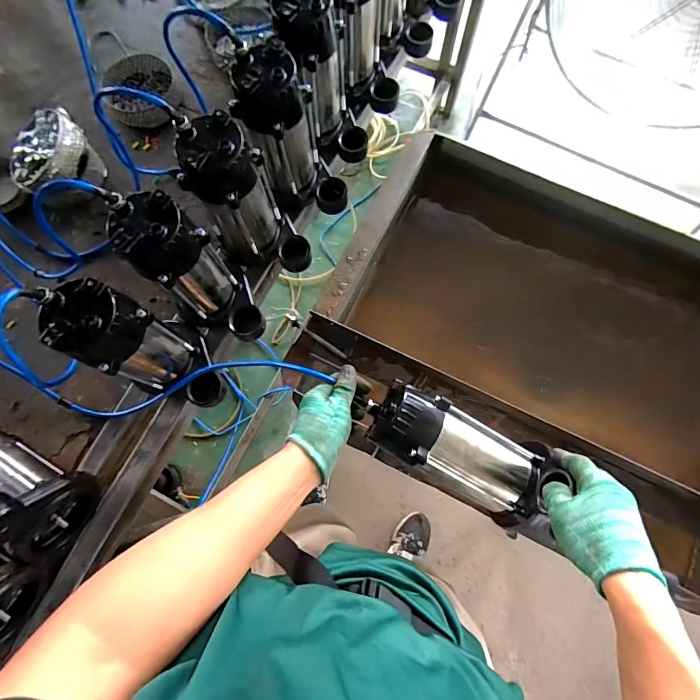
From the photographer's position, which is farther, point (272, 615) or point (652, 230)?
point (652, 230)

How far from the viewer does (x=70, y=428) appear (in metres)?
0.645

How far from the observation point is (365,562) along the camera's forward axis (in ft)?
1.499

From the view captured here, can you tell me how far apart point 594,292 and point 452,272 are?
0.270 meters

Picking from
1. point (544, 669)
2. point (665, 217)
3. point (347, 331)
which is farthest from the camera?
point (665, 217)

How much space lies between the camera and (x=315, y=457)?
0.448m

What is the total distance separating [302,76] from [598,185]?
1.311 meters

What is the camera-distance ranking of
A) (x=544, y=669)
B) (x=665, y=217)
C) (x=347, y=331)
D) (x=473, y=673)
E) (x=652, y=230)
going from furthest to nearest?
(x=665, y=217) > (x=544, y=669) > (x=652, y=230) > (x=347, y=331) > (x=473, y=673)

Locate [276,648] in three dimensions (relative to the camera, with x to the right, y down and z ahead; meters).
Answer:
(-0.055, 0.223, 0.304)

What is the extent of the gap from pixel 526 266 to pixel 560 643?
1.169 metres

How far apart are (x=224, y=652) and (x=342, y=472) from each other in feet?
3.488

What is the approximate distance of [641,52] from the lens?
121.1 centimetres

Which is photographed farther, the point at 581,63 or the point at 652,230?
the point at 581,63

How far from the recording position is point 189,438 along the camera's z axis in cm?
138.8

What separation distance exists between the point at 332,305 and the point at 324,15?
1.321 feet

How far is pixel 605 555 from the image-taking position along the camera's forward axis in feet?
1.206

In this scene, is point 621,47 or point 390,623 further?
point 621,47

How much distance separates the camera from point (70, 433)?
64.1cm

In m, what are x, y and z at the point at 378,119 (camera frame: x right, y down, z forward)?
(0.118, -0.935, 1.652)

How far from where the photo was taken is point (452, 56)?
57.86 inches

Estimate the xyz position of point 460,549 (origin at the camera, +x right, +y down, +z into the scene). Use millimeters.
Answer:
(354, 640, 1306)

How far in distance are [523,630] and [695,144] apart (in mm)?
1859

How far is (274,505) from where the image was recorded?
1.361ft
